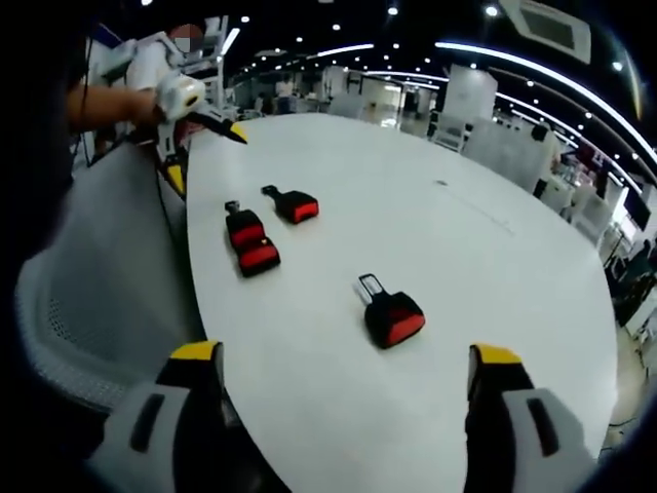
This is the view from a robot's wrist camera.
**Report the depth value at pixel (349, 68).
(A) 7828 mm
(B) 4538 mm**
B

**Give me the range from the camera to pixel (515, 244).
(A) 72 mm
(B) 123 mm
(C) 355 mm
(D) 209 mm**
C

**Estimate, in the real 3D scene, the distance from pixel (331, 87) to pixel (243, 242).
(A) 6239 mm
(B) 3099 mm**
A

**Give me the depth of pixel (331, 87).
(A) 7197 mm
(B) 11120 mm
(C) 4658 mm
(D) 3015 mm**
C

